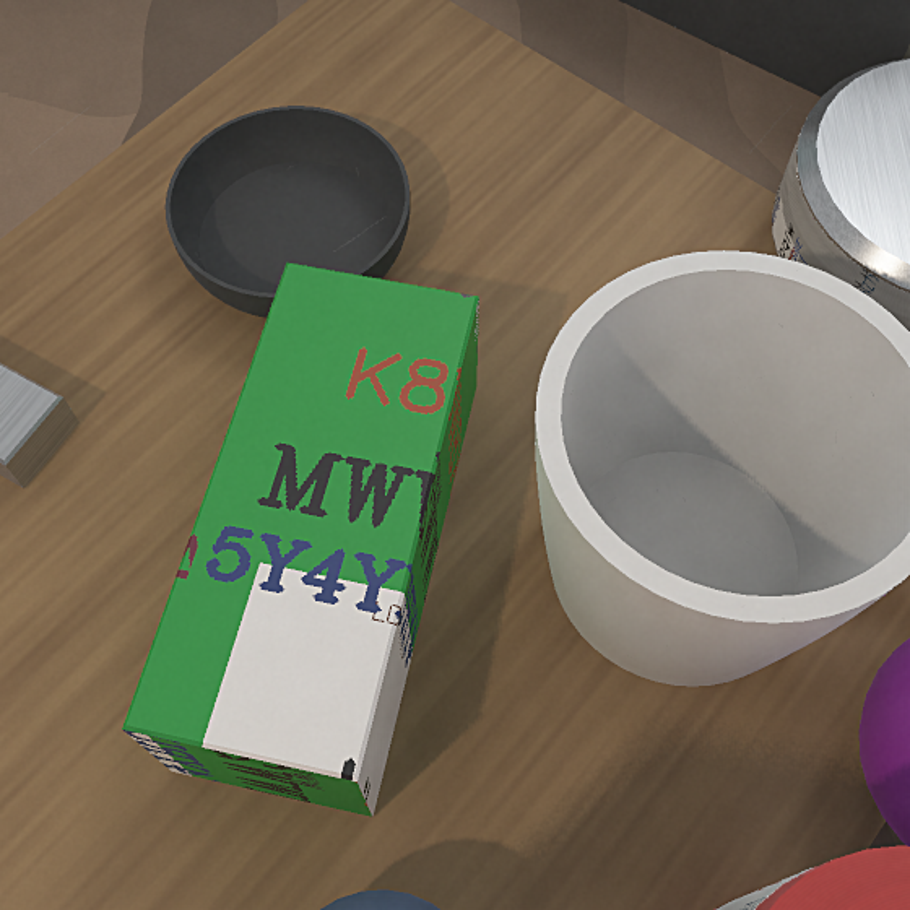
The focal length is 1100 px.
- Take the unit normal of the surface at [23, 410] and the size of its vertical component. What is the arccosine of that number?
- 0 deg
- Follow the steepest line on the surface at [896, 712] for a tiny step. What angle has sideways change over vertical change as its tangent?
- 24 deg
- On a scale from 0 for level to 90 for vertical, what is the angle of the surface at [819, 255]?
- 90 deg
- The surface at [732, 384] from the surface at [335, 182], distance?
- 138mm
